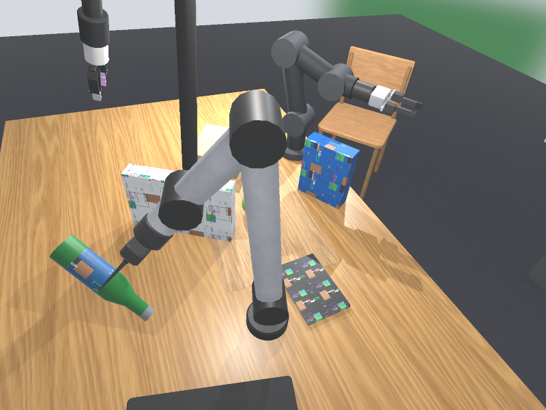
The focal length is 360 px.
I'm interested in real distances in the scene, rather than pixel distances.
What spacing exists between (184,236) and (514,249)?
2.169 m

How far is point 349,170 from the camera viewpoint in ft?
3.751

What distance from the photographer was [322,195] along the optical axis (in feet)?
4.148

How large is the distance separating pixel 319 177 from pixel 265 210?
0.645m

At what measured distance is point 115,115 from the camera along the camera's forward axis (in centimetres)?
160.0

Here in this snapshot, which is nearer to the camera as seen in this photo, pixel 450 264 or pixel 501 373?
pixel 501 373

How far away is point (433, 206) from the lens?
2.560m

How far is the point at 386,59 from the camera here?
7.547 ft

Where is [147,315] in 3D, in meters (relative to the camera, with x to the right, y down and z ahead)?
(-0.266, 0.233, 0.766)

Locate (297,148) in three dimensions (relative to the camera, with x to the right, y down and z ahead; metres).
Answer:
(0.096, -0.223, 1.435)

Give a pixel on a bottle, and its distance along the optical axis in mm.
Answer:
(98, 275), 730 mm

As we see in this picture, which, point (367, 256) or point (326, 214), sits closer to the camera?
point (367, 256)

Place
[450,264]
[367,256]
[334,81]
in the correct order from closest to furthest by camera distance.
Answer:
[367,256], [334,81], [450,264]

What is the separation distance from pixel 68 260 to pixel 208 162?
0.374 meters

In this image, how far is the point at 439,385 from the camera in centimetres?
84.0

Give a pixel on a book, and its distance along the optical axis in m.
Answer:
[312,289], 0.996 m

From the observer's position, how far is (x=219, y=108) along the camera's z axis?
1.711 meters

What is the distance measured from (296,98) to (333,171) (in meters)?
0.321

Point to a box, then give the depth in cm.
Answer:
(327, 169), 119.1 cm

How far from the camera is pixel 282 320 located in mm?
843
